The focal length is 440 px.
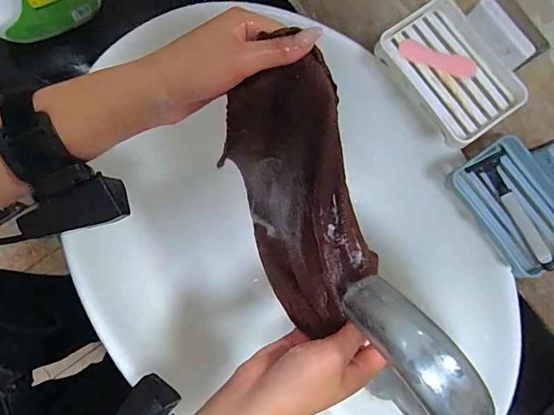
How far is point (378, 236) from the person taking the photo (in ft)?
1.910

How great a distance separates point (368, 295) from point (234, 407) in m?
0.114

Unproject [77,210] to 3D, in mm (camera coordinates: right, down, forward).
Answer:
(-135, 2, 291)

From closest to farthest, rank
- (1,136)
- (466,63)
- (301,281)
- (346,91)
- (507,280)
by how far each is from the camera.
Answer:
(1,136), (301,281), (466,63), (507,280), (346,91)

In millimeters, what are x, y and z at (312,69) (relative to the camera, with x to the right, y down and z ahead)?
(23, -91, 295)

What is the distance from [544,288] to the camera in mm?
578

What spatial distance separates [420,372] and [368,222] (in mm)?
317

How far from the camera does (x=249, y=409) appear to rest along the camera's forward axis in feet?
0.929

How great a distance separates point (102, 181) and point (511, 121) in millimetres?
393

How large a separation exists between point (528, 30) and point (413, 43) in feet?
0.303

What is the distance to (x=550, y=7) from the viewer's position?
0.359 metres

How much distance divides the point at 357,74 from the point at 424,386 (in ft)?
1.190

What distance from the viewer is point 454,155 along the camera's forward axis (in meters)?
0.513

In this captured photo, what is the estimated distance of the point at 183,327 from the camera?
1.716 ft

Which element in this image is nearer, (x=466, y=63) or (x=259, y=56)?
(x=259, y=56)

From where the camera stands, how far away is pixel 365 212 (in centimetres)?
58.8

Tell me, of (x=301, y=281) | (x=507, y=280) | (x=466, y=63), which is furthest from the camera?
(x=507, y=280)

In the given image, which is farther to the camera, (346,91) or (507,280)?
(346,91)

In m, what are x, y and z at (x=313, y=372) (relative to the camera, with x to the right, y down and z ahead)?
(0.024, 0.109, 0.295)

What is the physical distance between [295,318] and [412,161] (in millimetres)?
275

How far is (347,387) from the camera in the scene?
1.031 ft

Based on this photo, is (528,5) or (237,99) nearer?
(237,99)

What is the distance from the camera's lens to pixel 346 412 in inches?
18.06
